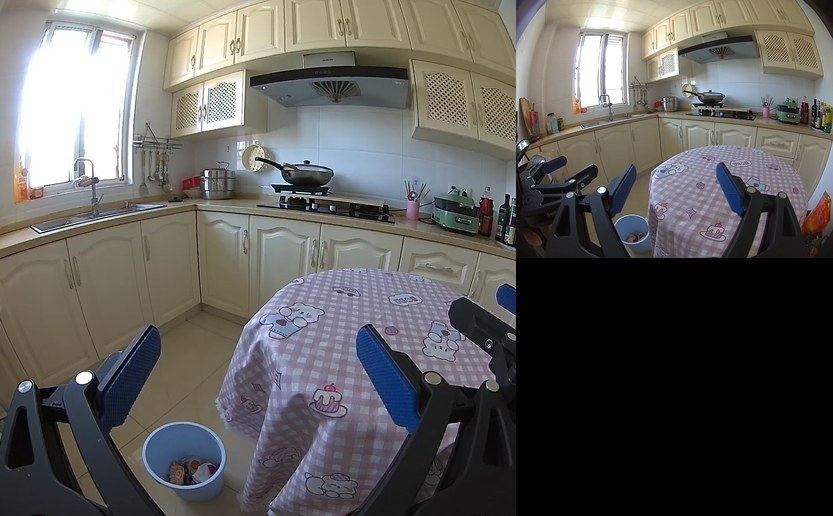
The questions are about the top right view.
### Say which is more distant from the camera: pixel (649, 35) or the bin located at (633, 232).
pixel (649, 35)

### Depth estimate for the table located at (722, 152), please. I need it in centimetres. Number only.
55.9

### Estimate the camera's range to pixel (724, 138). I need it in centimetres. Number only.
107.6

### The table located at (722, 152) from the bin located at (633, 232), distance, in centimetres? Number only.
87.2

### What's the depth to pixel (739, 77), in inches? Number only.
51.4

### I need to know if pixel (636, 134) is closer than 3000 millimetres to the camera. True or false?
true

